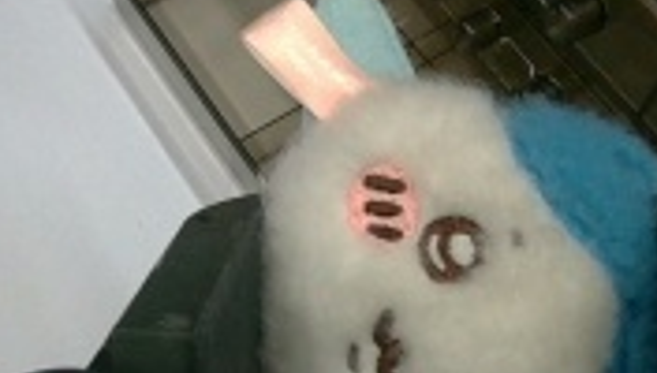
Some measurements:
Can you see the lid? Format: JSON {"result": false}
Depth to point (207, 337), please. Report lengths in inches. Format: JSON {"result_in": 2.7}
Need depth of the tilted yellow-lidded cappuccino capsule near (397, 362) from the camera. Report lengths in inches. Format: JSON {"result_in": null}
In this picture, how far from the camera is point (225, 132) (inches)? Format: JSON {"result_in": 9.2}
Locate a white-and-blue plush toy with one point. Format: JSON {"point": [475, 359]}
